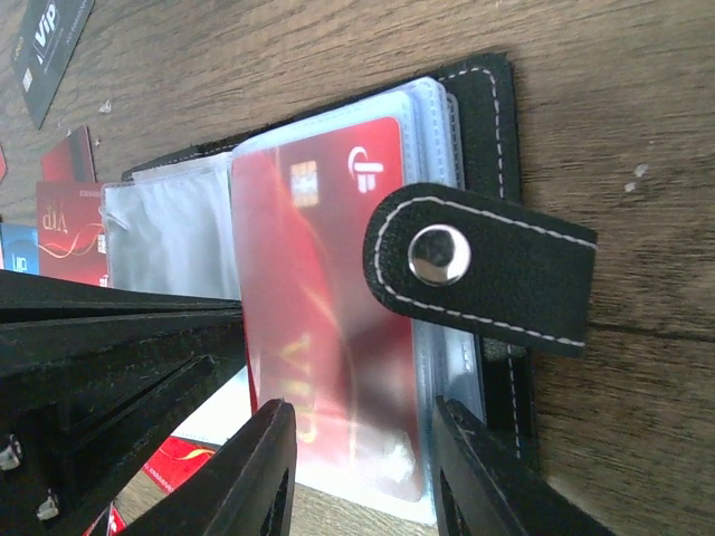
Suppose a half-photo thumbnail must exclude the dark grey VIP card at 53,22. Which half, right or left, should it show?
right
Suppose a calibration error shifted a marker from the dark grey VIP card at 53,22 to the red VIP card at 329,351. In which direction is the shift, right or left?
right
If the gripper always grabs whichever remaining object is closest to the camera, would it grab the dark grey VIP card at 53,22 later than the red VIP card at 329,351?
yes
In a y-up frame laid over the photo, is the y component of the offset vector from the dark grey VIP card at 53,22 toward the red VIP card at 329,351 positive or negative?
negative
